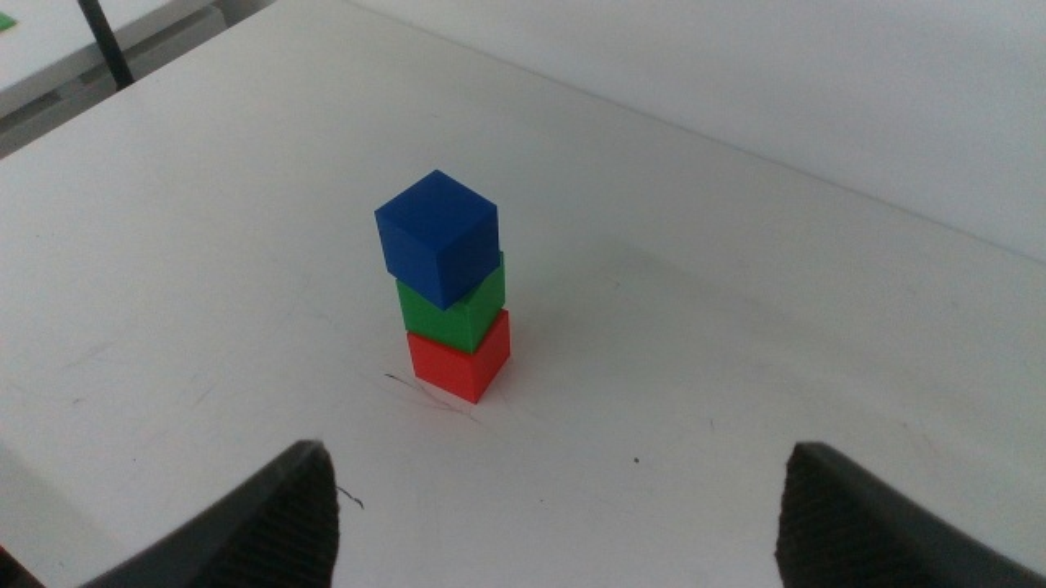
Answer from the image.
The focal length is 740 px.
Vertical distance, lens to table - 0.446 m.
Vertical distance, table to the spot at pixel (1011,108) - 0.112 m.
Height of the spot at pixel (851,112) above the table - 0.067 m.
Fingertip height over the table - 0.335 m.
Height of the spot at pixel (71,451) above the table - 0.000 m.
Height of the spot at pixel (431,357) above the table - 0.035 m.
